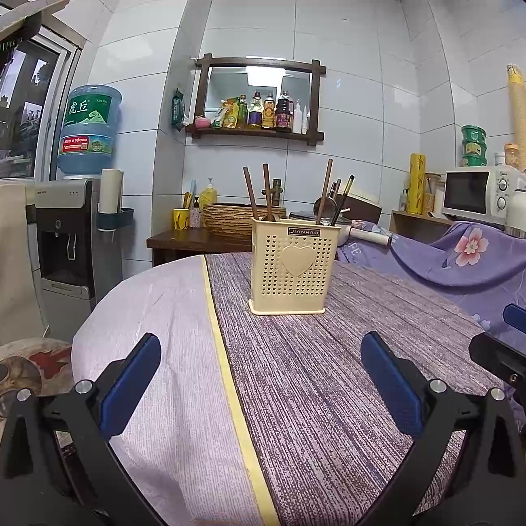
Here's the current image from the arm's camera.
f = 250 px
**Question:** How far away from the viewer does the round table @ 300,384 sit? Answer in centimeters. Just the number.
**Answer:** 24.8

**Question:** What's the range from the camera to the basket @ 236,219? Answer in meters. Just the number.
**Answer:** 0.986

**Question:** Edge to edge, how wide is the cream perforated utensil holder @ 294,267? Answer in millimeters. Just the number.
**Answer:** 135

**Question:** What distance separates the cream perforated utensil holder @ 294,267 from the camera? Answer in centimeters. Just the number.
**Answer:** 39.6

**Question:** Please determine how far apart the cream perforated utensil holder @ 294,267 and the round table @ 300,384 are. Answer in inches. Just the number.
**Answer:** 7.7

